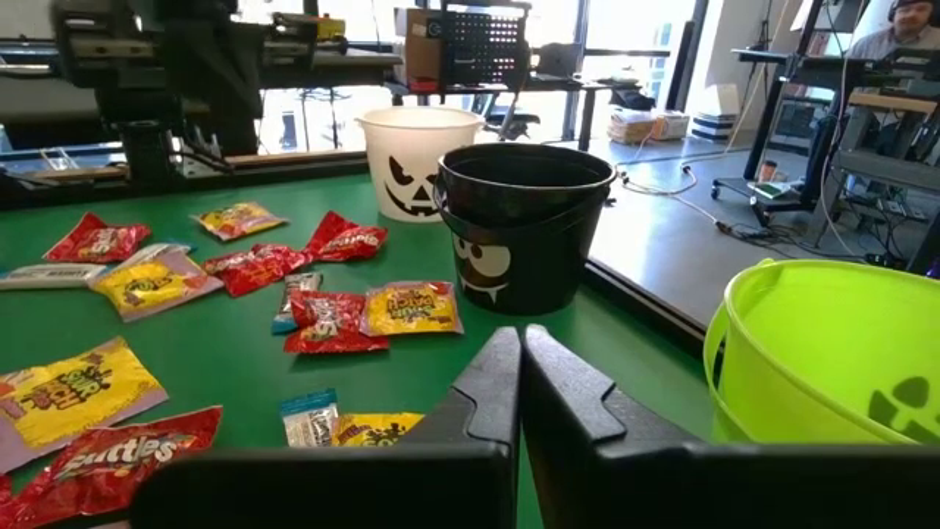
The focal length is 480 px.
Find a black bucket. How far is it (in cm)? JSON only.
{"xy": [514, 190], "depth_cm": 34.7}
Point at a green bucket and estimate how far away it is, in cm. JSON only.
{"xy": [827, 325], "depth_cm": 25.6}
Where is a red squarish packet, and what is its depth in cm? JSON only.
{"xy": [344, 241], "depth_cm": 49.0}
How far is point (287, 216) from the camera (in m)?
0.58
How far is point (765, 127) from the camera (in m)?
3.47
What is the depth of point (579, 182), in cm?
43.5
